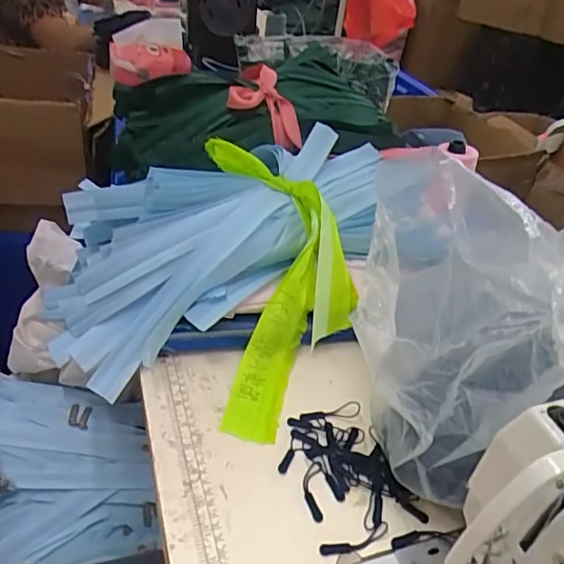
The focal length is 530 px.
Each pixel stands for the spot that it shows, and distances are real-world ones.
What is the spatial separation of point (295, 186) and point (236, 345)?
18.4 cm

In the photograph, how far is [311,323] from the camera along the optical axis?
0.579 m

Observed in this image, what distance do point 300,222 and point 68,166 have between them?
557 millimetres

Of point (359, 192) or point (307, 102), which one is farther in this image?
point (307, 102)

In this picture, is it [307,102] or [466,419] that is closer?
[466,419]

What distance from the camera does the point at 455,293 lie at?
1.816 feet

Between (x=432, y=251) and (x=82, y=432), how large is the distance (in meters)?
0.497

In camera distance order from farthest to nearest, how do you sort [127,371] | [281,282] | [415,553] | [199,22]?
[199,22]
[281,282]
[127,371]
[415,553]

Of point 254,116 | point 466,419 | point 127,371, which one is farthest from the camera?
point 254,116

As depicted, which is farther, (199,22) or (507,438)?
(199,22)

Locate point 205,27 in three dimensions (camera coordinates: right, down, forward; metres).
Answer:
(-0.154, -0.511, 1.066)

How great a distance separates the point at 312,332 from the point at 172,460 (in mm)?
198

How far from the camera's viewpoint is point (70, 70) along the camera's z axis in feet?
3.856

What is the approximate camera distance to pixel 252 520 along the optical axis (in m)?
0.436

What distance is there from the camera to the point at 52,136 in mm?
943

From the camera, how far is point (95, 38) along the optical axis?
3.694ft

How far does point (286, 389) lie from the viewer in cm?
55.0

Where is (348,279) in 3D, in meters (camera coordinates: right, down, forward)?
(0.072, -0.003, 0.578)

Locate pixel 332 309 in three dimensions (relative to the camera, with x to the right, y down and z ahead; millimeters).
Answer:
(54, 29, 573)

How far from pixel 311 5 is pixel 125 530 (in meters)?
1.960

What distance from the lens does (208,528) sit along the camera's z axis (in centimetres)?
42.8

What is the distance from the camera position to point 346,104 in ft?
2.352

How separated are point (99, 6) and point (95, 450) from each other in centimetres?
170.1
